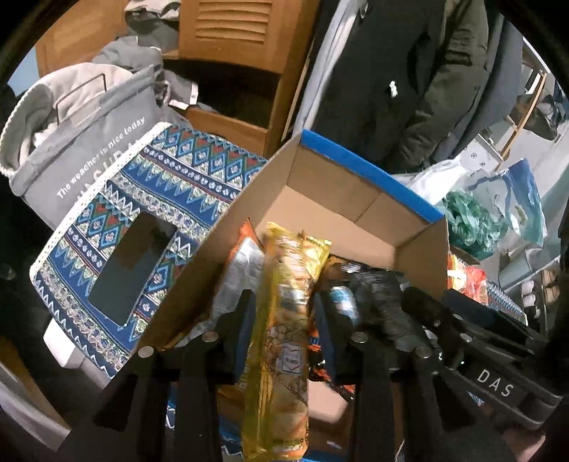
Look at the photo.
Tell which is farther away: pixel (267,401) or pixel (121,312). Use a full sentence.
Between pixel (267,401) and pixel (121,312), the one lying at greater depth is pixel (121,312).
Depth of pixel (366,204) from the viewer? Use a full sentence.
Along the camera's viewing axis, pixel (366,204) is 11.4 inches out.
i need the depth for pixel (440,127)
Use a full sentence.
The camera is separated from pixel (440,127) by 13.3 inches.
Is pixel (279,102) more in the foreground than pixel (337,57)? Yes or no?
No
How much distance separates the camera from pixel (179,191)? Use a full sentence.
Pixel (179,191) appears at a camera distance of 12.1 inches.
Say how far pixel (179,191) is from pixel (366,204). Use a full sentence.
The estimated distance from pixel (366,204) to pixel (179,191) is 11.0 inches.
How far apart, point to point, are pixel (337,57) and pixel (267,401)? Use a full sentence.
A straight line from pixel (337,57) to pixel (267,401) would be 22.9 inches long.
